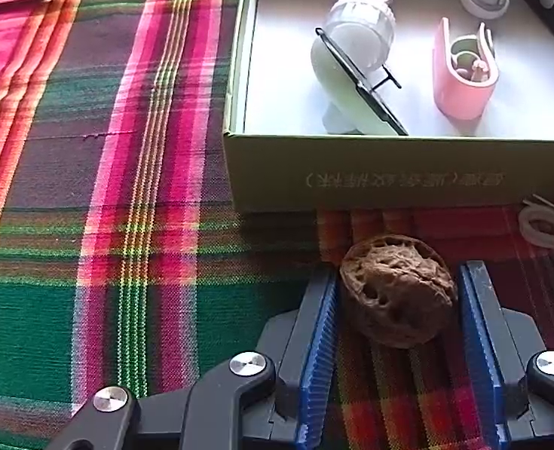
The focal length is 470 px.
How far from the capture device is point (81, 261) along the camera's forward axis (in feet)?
0.45

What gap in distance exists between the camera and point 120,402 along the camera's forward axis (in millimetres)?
78

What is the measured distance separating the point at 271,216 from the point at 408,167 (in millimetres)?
45

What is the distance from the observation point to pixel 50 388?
0.387 feet

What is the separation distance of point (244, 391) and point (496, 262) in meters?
0.09

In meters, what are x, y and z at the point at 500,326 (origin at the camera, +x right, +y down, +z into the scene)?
(0.044, 0.022, 0.085)

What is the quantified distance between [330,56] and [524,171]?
75mm

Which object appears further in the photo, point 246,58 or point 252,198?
point 246,58

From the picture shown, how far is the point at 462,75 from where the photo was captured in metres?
0.16

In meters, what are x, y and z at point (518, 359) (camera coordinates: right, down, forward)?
(0.043, 0.026, 0.075)

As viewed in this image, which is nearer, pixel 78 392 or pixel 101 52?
pixel 78 392

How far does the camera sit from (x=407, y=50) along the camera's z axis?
17.9 centimetres

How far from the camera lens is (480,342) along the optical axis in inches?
3.30

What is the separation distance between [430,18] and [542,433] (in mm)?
185

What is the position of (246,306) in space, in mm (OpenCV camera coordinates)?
(-9, 23, 130)

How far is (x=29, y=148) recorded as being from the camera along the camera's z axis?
15.8 cm

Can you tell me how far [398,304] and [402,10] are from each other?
0.15 m

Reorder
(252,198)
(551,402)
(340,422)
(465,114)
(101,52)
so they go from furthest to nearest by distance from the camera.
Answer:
(101,52), (465,114), (252,198), (340,422), (551,402)

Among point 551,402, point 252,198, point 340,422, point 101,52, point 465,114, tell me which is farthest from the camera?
point 101,52

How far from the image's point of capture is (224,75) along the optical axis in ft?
0.57

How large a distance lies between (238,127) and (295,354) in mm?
78

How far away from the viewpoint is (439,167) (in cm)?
12.0

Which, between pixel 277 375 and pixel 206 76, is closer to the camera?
pixel 277 375
